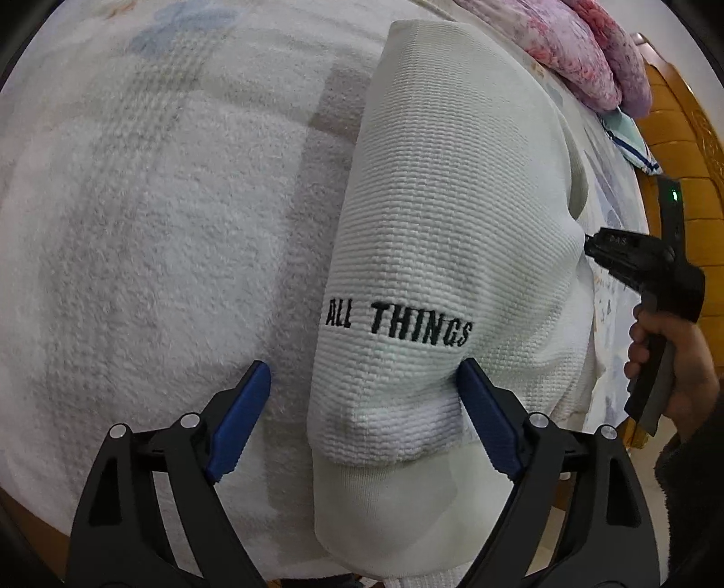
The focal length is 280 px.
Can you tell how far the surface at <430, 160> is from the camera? 3.6 inches
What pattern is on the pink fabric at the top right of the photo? It has a mottled, floral-looking pattern in shades of pink and white.
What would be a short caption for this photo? Gripper over a white garment on a bed
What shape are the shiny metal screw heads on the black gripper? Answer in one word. Round
